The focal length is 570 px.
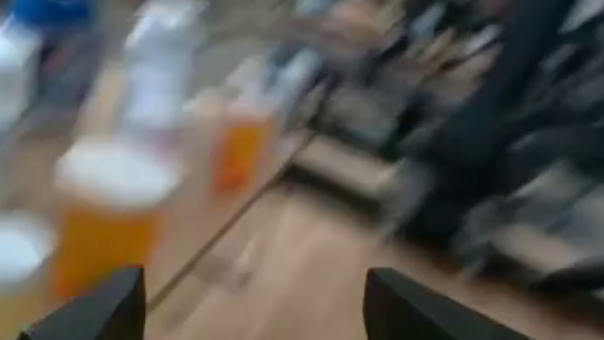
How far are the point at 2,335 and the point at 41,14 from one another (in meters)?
0.207

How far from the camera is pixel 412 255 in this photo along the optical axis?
69.8 cm

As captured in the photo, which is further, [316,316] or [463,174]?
[463,174]

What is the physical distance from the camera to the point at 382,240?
27.53 inches

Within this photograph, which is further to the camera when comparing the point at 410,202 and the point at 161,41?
the point at 410,202

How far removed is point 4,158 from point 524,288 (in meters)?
0.630

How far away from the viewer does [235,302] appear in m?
0.501

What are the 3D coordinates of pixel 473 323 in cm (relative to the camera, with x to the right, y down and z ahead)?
(2.4, 2.2, 8.4)

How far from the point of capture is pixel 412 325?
0.088 m

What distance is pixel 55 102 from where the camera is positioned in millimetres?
342

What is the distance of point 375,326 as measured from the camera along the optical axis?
10.2cm

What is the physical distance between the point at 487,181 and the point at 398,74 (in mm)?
1071

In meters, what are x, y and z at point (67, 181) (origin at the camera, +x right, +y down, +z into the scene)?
(-0.086, 0.004, 0.197)

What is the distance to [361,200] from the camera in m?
0.751

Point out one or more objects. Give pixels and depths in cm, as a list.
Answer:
- bottles [109,214]: 20.0 cm

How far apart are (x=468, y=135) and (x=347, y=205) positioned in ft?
0.553

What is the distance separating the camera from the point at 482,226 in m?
0.725

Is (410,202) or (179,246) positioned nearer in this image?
(179,246)
